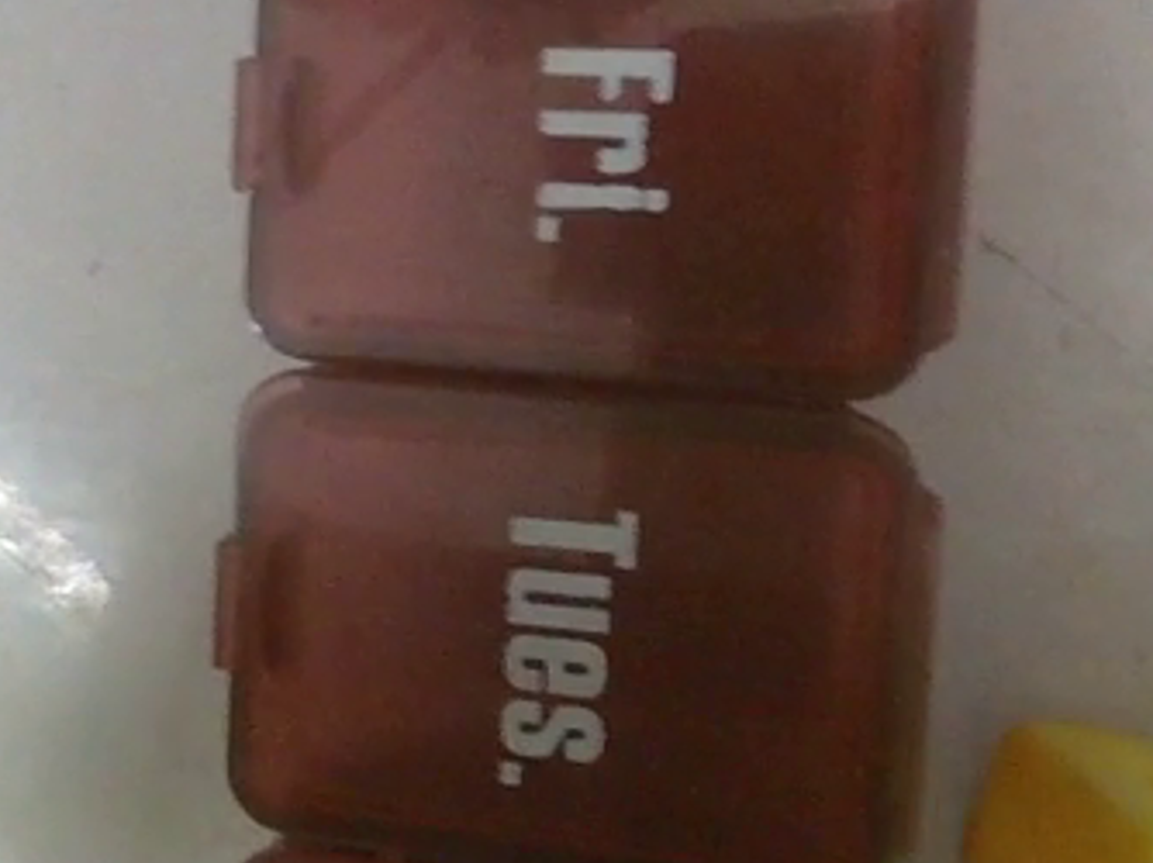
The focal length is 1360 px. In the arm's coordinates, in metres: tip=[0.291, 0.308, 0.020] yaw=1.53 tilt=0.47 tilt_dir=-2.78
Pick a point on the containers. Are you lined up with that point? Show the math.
Containers: pixel (588, 371)
Where the gripper would land: (478, 785)
Gap right in the picture ≈ 0.009 m
Gap up in the picture ≈ 0.030 m
Picture right, in the arm's axes = (cos(yaw), sin(yaw)) = (cos(1.53), sin(1.53)) = (0.041, 0.999)
Picture up, in the arm's axes = (-sin(yaw), cos(yaw)) = (-0.999, 0.041)
Move = gap right × picture right + gap up × picture up = 0.009 × (0.041, 0.999) + 0.030 × (-0.999, 0.041) = (-0.030, 0.010) m
Goal = tip + move = (0.291, 0.308) + (-0.030, 0.010) = (0.261, 0.318) m
Distance to move = √((-0.030)² + 0.010²) = 0.032 m
Lined up (within 0.02 m)? 0.032 ≥ 0.02, so no
